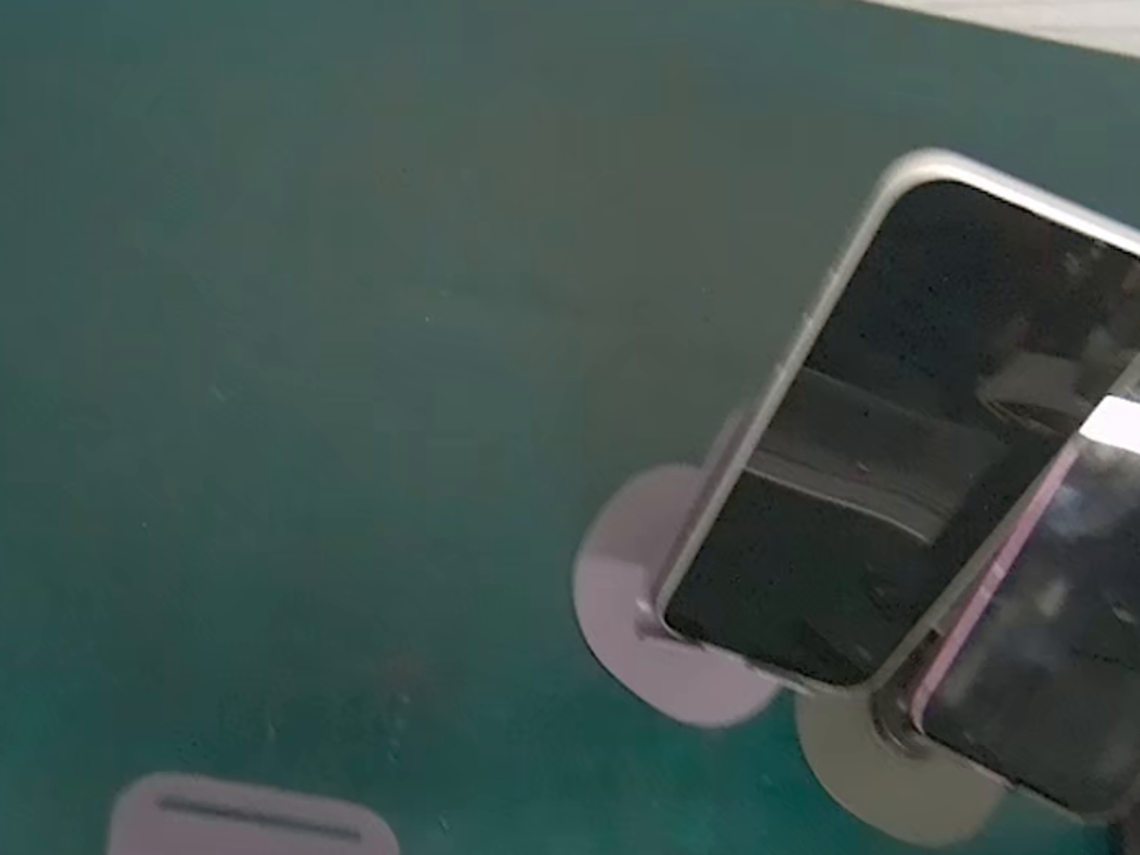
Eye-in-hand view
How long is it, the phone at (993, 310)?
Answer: approximately 0.144 meters
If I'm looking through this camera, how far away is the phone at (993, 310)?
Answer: approximately 0.242 meters
